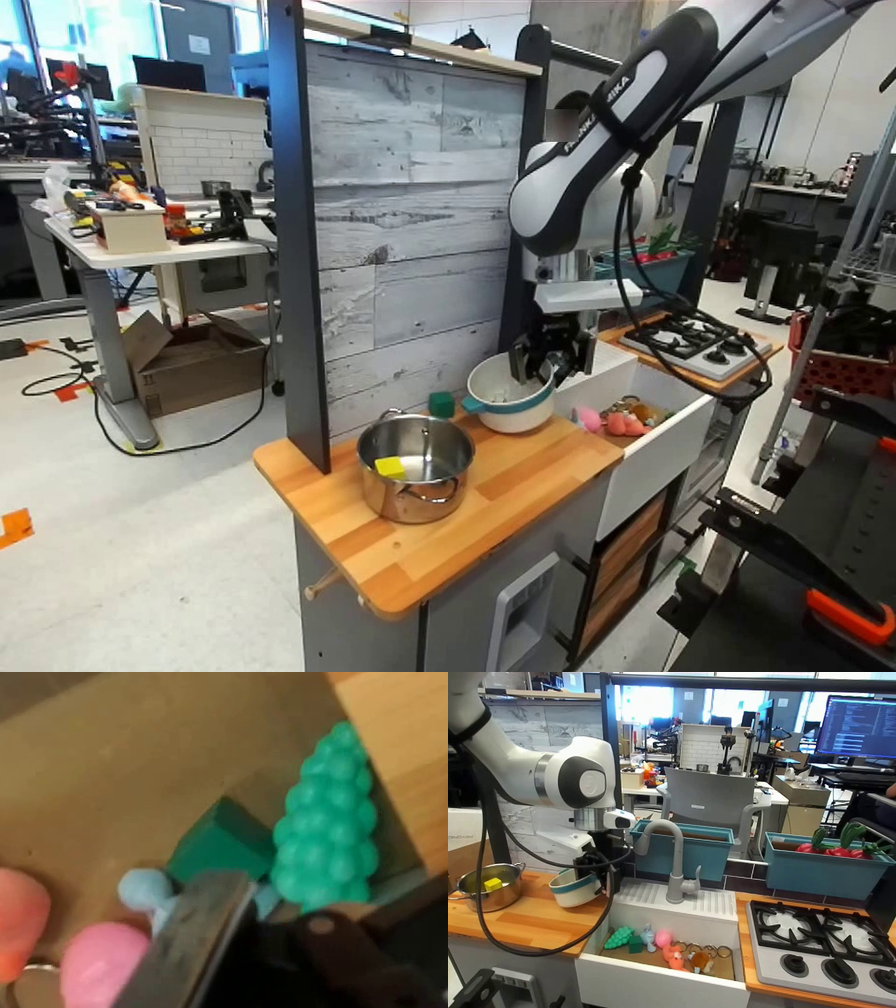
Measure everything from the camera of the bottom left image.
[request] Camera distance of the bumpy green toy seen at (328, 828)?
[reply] approx. 11.0 in
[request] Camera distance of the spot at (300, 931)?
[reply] approx. 4.8 in
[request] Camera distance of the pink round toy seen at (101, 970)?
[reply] approx. 12.4 in
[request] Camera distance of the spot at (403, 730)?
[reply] approx. 7.7 in
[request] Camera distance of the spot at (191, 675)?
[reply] approx. 11.7 in
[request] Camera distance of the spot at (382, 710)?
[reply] approx. 7.7 in
